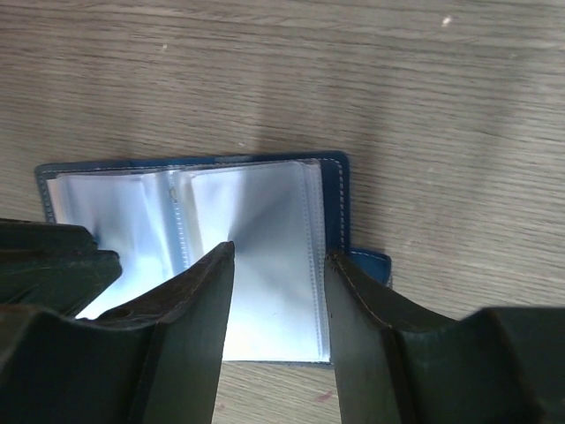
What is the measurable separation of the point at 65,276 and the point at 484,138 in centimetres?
17.1

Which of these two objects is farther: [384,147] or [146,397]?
[384,147]

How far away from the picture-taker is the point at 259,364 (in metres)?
0.18

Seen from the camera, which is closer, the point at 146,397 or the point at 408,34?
the point at 146,397

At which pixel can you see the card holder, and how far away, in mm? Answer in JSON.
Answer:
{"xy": [265, 208], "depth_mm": 152}

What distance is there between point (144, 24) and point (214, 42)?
3.3 centimetres

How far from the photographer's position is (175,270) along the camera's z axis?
168 mm

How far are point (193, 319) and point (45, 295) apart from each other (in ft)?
0.28

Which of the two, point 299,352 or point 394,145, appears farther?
point 299,352

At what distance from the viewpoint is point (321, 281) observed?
15.6 cm

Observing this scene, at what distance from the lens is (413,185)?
0.460ft

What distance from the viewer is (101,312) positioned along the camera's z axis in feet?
0.60

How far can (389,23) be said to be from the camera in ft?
0.42

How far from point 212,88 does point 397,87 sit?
7.6 cm

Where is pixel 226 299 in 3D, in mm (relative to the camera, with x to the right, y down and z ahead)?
(-21, 33, 129)

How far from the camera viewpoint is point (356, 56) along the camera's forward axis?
0.13 metres

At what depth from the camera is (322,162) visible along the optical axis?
145 mm

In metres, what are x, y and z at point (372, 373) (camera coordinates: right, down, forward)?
(0.018, 0.032, 0.069)
